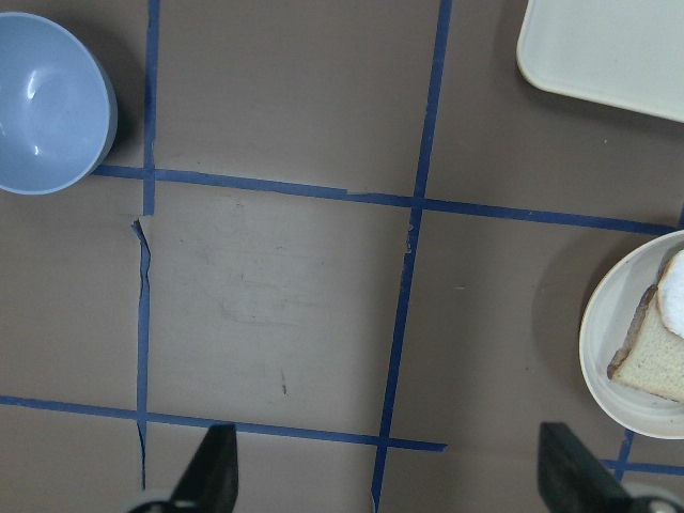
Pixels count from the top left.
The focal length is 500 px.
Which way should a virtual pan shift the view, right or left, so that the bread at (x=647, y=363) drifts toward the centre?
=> right
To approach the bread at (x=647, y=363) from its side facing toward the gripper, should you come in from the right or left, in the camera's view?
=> left
